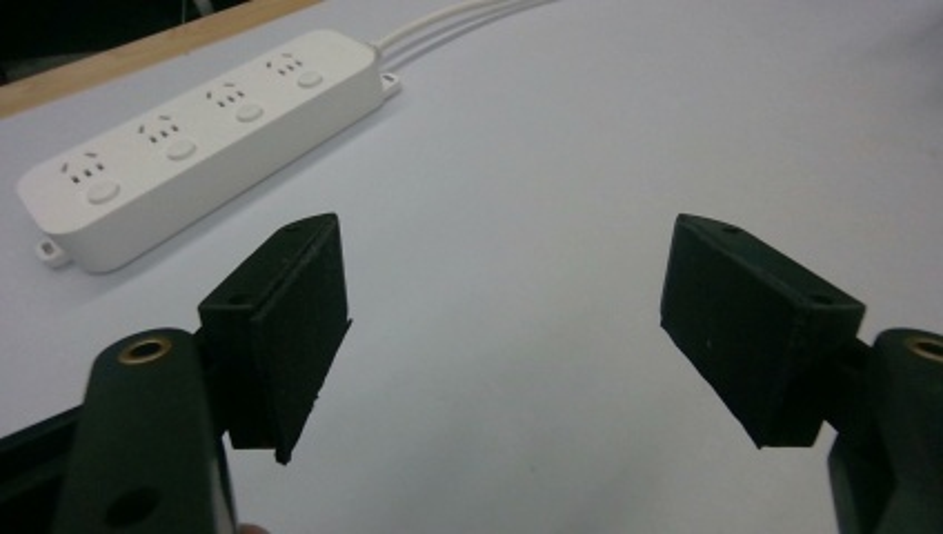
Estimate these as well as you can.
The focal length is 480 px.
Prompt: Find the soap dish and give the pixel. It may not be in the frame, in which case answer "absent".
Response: absent

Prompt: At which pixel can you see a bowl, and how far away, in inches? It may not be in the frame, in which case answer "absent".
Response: absent

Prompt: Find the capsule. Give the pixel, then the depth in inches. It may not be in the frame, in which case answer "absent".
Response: absent

